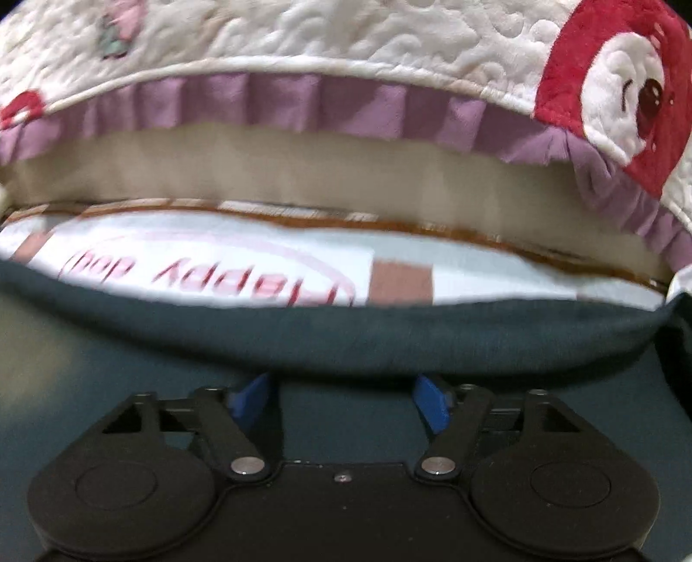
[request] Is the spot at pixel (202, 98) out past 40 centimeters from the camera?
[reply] No.
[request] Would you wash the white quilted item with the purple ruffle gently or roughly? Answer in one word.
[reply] Gently
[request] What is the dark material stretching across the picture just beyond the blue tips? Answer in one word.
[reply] Fabric
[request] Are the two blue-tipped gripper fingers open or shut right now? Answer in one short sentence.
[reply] The gripper fingers are open.
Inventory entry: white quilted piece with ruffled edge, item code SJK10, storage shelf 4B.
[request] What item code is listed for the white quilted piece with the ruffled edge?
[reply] Item code SJK10
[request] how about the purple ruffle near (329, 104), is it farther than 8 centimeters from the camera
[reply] Yes.
